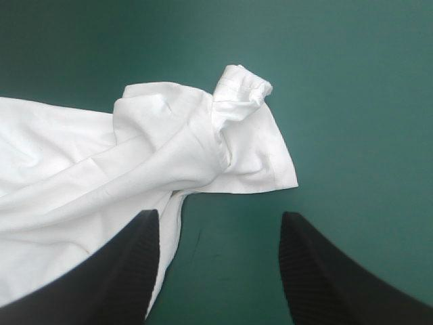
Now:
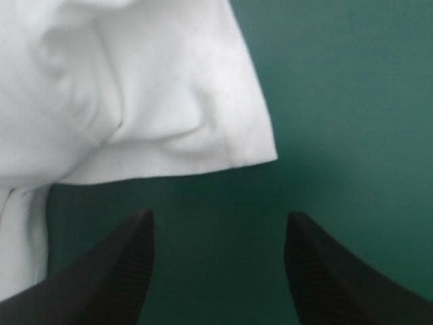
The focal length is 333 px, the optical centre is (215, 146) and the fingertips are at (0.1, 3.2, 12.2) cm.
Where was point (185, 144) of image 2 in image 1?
[254, 177]
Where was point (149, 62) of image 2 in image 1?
[239, 139]
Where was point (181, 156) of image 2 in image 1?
[251, 183]
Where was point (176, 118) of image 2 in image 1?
[250, 165]
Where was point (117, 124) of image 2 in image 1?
[228, 164]
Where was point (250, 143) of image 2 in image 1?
[285, 178]
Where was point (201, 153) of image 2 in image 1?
[261, 181]
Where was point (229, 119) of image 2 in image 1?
[275, 166]
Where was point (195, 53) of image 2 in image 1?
[258, 137]
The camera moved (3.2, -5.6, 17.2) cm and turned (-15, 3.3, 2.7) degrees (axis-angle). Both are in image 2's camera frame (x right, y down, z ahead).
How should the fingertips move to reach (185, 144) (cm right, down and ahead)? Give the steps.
Same point in image 1: (254, 177)
Lens distortion: small
Without the rotation = (254, 177) rotated by (15, -3.3, -2.7) degrees = (234, 88)
Parallax in y = 88 - 144 = -56 px
Pixels from centre = 88 - 146 = -58 px
Depth = (focal length · move down - pixels from centre · move ahead) / parallax = (333 · (-5.6) - (-58) · 17.2) / (-56) = (-1864.8 - (-997.6)) / (-56) = -867.2 / (-56) = 15.5 cm
Right of the camera = (x - centre x) · depth / focal length = (185 - 215) · 15.5 / 333 = -1.4 cm
Down from the camera = (y - centre y) · depth / focal length = (144 - 146) · 15.5 / 333 = -0.1 cm
From the fingertips = (right, down, depth) - fingertips = (-1.4, -0.1, 15.5) - (0.1, 3.2, 12.2) = (-1.5, -3.3, 3.3) cm
Between the fingers? no
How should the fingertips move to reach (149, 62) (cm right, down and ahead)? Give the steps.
Same point in image 1: (239, 139)
Lens distortion: small
Without the rotation = (239, 139) rotated by (15, -3.3, -2.7) degrees = (218, 49)
Parallax in x = 218 - 149 = 69 px
Pixels from centre = 218 - 215 = 3 px
Depth = (focal length · move right - pixels from centre · move ahead) / parallax = (333 · 3.2 - 3 · 17.2) / 69 = (1065.6 - 51.6) / 69 = 1014 / 69 = 14.7 cm
Right of the camera = (x - centre x) · depth / focal length = (149 - 215) · 14.7 / 333 = -2.9 cm
Down from the camera = (y - centre y) · depth / focal length = (62 - 146) · 14.7 / 333 = -3.7 cm
From the fingertips = (right, down, depth) - fingertips = (-2.9, -3.7, 14.7) - (0.1, 3.2, 12.2) = (-3.0, -6.9, 2.5) cm
Between the fingers? no
